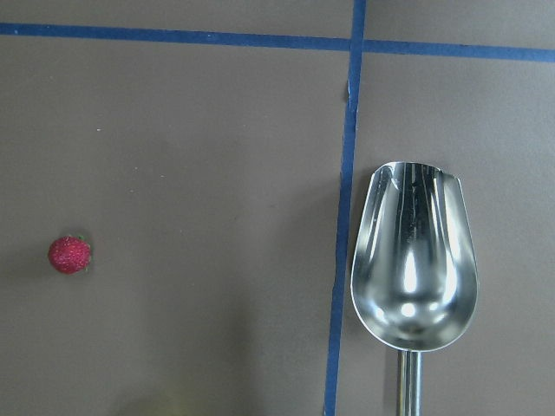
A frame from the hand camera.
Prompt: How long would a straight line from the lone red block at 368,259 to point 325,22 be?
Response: I can't answer that: there isn't a lone red block in the photo.

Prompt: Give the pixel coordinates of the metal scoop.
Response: 414,261

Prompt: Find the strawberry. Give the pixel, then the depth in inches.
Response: 69,255, 12.9 inches

